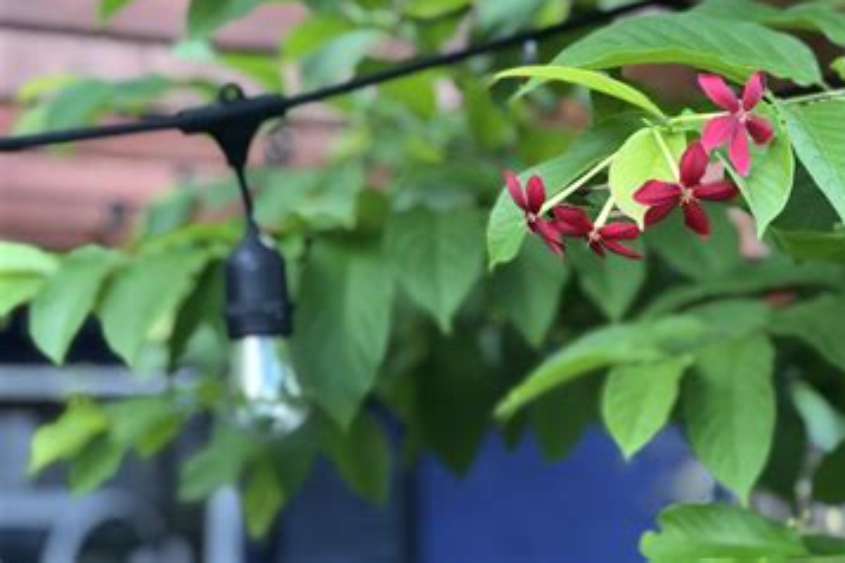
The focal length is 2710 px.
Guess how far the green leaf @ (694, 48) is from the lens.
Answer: 1.15 m
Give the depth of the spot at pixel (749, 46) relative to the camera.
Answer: 1.18 m
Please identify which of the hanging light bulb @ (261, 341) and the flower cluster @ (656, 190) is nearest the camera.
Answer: the flower cluster
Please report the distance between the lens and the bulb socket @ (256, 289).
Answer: 1.58 m
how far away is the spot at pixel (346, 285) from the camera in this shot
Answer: 1.63 m
